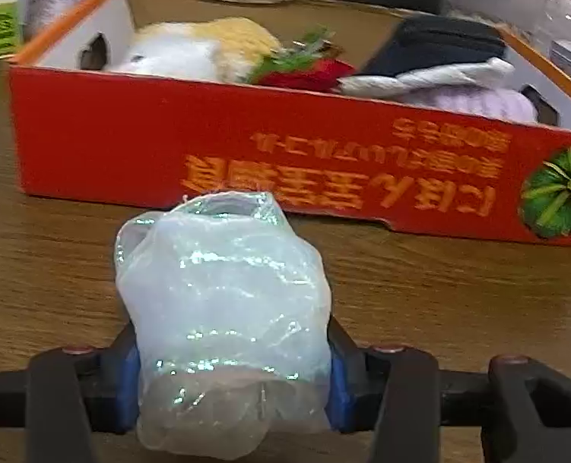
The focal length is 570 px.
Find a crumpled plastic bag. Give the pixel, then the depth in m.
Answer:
(226, 316), 0.119 m

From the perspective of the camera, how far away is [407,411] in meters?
0.084

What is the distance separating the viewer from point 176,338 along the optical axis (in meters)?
0.117

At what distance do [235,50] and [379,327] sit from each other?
202 mm

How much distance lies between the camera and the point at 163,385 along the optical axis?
0.377 feet

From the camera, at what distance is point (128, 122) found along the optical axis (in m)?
0.245

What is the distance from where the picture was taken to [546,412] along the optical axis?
8.9 centimetres

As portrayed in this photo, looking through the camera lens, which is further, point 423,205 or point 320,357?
point 423,205

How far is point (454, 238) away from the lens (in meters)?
0.291

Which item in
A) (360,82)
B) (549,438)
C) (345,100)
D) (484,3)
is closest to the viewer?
(549,438)

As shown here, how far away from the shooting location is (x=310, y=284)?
0.419 ft

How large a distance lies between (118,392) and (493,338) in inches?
7.14

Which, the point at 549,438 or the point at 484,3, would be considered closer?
the point at 549,438

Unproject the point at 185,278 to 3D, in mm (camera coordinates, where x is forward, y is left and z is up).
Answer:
(122, 22, -10)

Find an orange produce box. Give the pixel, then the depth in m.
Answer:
(313, 165), 0.262 m

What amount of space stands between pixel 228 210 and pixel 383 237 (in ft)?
0.510

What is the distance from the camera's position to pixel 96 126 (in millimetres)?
246

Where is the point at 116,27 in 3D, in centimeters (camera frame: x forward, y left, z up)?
(39.2, 12.5, 15.2)

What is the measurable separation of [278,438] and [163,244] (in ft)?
0.287
